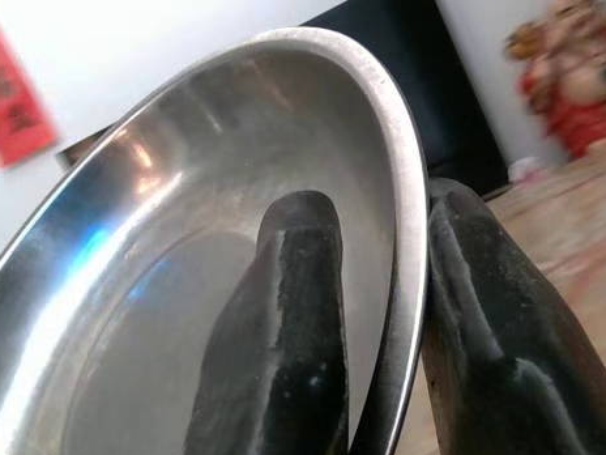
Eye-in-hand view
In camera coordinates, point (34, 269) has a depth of 21.2 centimetres.
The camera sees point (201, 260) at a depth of 18.0 centimetres.
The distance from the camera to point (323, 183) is 14.4 centimetres.
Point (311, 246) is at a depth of 7.4 centimetres.
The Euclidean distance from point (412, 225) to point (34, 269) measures 18.2 centimetres.
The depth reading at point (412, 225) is 7.8 centimetres.
